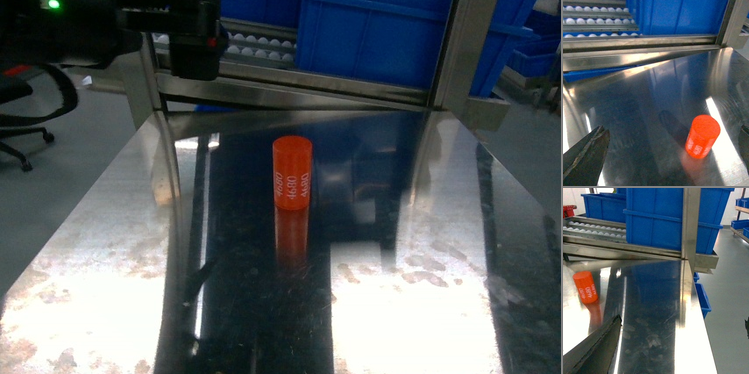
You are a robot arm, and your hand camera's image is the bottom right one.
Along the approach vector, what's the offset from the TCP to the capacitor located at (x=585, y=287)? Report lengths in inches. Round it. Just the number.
11
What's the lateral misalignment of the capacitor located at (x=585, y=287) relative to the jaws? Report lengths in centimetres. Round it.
left 24
